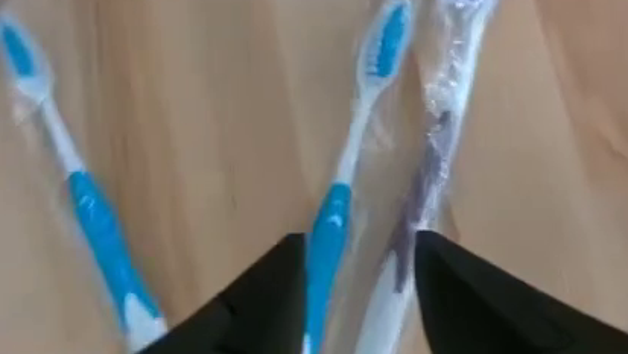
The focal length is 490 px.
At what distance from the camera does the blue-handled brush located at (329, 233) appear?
Looks like 16.1 cm.
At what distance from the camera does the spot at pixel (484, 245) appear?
Looks like 15.9 cm.
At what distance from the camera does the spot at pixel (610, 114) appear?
Looks like 15.7 cm.
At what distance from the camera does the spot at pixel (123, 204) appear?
Looks like 18.1 cm.
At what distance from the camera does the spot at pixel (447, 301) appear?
Looks like 8.5 cm.
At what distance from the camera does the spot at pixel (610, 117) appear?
Looks like 15.7 cm.
